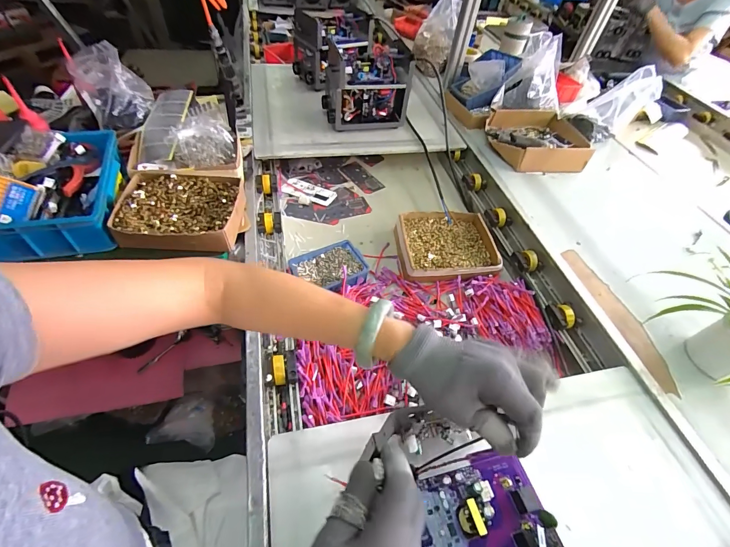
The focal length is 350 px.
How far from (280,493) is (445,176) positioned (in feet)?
3.016

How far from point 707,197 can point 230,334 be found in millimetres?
1568

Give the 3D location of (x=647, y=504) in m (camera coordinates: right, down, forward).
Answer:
(0.379, 0.311, 0.468)

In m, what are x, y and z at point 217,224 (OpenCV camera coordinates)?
(-0.280, -0.092, 0.662)

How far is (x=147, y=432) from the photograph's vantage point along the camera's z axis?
1.109 metres

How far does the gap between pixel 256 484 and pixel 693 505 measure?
0.579 metres

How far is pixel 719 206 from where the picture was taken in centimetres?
110.5

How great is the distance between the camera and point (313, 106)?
1.121 meters

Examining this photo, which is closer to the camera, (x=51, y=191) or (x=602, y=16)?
(x=51, y=191)

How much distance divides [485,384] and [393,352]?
0.276 feet

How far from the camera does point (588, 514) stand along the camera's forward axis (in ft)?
1.492

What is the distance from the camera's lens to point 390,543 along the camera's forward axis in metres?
0.238

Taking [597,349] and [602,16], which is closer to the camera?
[597,349]

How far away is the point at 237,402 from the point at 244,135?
83.7 cm

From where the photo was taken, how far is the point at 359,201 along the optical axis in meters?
0.956

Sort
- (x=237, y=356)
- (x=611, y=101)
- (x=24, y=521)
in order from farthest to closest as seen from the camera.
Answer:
(x=611, y=101), (x=237, y=356), (x=24, y=521)

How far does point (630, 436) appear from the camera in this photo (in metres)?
0.523

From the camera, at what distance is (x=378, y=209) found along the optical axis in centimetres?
94.5

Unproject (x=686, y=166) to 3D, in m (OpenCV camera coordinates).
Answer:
(1.147, -0.383, 1.250)

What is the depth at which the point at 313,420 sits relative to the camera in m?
0.546

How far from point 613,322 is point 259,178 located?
0.848 metres

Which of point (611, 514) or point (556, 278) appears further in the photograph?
point (556, 278)

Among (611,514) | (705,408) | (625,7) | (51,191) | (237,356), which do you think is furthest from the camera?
(625,7)
